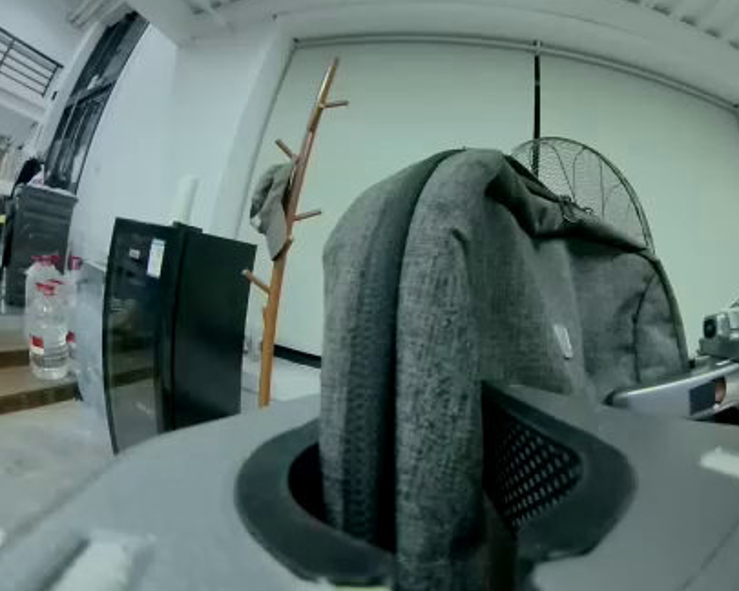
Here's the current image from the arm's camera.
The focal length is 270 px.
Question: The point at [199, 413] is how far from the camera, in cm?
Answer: 93.0 centimetres

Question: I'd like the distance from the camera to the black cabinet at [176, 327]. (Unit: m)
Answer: 0.800 metres

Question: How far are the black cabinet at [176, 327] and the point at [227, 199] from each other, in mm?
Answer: 1062 millimetres

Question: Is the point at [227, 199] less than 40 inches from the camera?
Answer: no

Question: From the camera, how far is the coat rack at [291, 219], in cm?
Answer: 79.0 centimetres

